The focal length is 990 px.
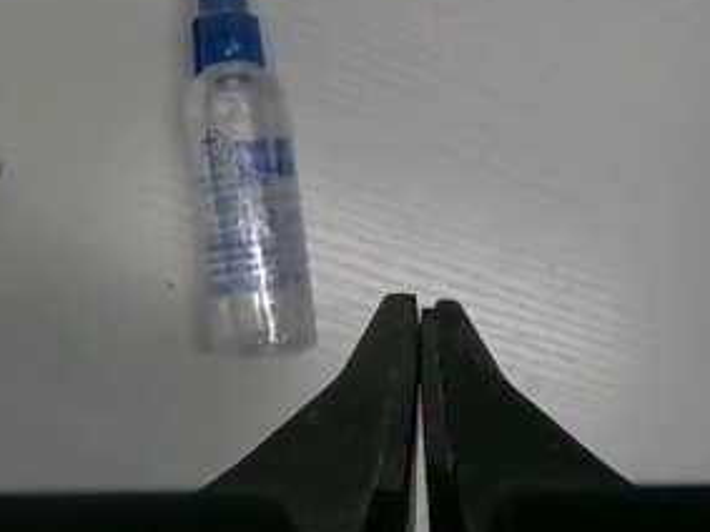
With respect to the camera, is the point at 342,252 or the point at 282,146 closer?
the point at 282,146

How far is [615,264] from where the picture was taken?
1.131ft

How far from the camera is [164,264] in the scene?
32.5 cm

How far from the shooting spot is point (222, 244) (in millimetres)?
303

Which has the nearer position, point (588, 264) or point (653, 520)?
point (653, 520)

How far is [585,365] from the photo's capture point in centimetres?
34.2

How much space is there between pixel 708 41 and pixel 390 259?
0.475 ft

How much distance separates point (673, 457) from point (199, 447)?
0.533 ft

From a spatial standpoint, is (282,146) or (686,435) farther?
(686,435)

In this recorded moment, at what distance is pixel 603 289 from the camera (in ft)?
1.13

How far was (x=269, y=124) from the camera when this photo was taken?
30.9 centimetres

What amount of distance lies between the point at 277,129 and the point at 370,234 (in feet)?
0.16

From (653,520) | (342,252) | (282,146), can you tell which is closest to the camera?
(653,520)

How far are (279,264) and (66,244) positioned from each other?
0.237 ft

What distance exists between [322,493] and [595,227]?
280 millimetres

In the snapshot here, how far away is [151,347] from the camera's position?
0.32 metres

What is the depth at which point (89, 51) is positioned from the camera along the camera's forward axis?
1.060ft

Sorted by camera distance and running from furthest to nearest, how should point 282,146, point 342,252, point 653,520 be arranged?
1. point 342,252
2. point 282,146
3. point 653,520

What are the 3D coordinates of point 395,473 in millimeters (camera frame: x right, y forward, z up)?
(4, 86, -18)

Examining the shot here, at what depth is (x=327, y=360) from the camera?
33.0 cm

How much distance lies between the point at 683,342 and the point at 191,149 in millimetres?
183

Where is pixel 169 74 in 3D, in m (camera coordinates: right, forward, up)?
(-0.061, 0.326, 0.063)

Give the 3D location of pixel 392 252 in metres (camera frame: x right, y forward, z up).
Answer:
(0.013, 0.334, 0.005)
